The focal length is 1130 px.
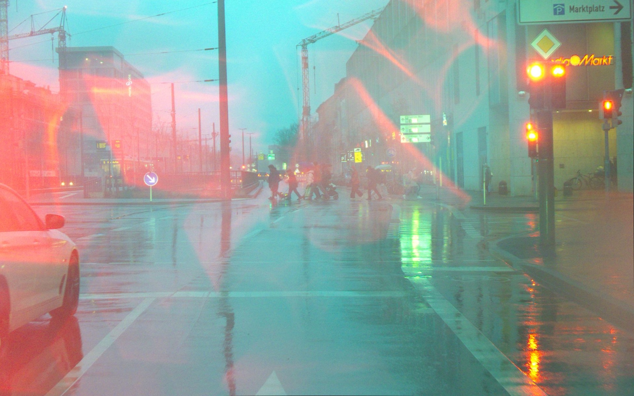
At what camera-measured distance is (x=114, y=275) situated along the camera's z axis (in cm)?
4902

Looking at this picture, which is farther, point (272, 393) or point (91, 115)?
point (91, 115)

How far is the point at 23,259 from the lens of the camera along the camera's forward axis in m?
9.36

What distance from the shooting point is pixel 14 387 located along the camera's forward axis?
7.92 metres

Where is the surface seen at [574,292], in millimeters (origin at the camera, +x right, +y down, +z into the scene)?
(3104, 1173, 13541)

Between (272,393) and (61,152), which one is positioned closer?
(272,393)

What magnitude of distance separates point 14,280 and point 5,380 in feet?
3.72

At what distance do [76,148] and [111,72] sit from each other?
3596mm

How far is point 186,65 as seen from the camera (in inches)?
1938

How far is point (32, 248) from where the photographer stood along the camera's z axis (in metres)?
9.65

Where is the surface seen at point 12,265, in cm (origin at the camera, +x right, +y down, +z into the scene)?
(-235, 55, 879)

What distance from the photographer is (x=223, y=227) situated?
1948 inches

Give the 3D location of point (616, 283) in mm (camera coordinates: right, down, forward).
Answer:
(3582, 1063, 13424)

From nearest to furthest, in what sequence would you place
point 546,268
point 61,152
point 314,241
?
1. point 546,268
2. point 61,152
3. point 314,241

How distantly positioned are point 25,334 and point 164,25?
42.1 metres

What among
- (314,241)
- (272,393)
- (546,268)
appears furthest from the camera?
(314,241)

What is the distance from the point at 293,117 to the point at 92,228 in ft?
67.5

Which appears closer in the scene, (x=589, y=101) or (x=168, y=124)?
(x=168, y=124)

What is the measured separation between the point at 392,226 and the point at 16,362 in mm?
59256

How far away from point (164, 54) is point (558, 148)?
75.5 ft

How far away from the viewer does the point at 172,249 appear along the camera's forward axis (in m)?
49.4

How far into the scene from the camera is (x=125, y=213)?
49228 millimetres

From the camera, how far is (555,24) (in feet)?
66.2
